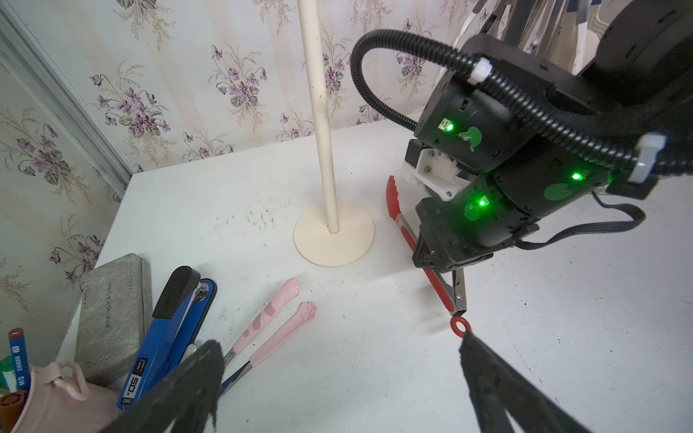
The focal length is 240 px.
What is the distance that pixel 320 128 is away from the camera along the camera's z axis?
293 millimetres

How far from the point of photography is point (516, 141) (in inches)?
5.27

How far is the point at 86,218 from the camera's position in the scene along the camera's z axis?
18.37 inches

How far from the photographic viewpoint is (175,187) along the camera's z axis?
0.53 metres

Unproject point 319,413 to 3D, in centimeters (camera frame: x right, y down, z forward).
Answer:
(-2.5, 20.2, 26.2)

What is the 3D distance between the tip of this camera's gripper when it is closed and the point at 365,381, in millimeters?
228

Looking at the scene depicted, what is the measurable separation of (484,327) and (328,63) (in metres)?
0.59

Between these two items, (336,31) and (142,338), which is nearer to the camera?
(142,338)

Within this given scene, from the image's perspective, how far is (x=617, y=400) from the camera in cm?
25.7

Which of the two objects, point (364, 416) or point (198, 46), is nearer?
point (364, 416)

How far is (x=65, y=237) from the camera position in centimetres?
42.1

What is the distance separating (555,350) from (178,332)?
1.532 feet

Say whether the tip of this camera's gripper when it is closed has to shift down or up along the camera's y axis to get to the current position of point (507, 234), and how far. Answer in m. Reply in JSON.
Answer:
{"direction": "up", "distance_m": 0.036}

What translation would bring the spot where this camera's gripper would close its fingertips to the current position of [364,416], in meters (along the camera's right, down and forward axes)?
(0.024, 0.152, 0.164)

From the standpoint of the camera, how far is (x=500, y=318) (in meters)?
0.32

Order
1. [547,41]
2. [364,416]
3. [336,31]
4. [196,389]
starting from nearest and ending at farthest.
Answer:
1. [196,389]
2. [364,416]
3. [547,41]
4. [336,31]

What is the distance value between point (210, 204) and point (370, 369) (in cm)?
40.3

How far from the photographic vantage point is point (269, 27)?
50.6 cm

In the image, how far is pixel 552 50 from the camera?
281mm

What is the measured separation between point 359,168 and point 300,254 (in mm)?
235

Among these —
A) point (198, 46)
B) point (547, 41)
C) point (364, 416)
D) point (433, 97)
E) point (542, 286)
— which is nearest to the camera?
point (433, 97)

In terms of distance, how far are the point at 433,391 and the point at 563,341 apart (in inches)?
6.85

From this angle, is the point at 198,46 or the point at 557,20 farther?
the point at 198,46

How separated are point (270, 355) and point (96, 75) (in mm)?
581

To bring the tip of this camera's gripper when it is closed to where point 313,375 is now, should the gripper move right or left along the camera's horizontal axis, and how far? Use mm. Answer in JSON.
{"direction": "left", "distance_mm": 34}

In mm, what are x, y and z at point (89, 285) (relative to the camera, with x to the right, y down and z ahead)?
(-354, 94, 339)

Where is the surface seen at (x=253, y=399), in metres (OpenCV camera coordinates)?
(-0.099, 0.196, 0.273)
